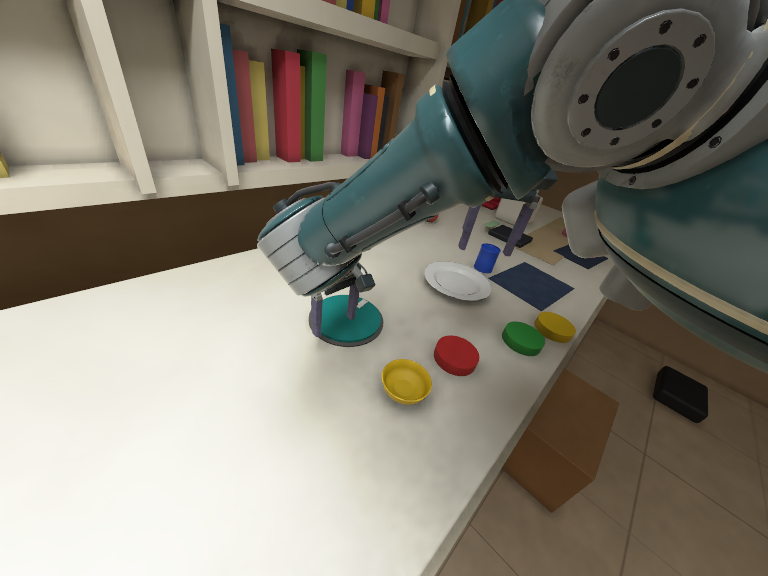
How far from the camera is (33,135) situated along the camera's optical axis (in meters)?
0.662

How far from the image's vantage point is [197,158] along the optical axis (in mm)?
903

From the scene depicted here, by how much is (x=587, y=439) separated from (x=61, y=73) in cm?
184.3

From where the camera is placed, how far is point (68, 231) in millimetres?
1041

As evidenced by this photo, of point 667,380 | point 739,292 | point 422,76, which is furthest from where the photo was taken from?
point 667,380

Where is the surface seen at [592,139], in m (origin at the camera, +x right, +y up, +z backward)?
(0.098, 0.069, -0.139)

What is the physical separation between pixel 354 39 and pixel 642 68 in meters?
1.209

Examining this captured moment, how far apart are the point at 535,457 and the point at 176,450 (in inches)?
46.39

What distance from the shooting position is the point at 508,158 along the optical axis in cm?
15.4

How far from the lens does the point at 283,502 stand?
0.417 metres

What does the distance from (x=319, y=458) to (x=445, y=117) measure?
1.633ft

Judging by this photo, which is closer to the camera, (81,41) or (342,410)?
(342,410)

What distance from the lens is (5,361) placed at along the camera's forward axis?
1.701ft

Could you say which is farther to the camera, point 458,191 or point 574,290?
point 574,290

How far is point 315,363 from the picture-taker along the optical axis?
61.9cm

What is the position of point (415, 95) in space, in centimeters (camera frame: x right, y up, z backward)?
(13.7, 83.9, -129.1)

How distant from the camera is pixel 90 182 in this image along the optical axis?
657 mm

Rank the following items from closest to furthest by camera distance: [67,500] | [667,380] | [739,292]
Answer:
[739,292], [67,500], [667,380]

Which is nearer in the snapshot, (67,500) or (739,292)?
(739,292)

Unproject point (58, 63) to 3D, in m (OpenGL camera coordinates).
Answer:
(-0.701, 0.483, -0.638)

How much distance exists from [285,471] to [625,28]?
558mm

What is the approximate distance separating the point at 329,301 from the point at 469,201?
62.8cm

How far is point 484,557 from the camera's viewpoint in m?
1.009
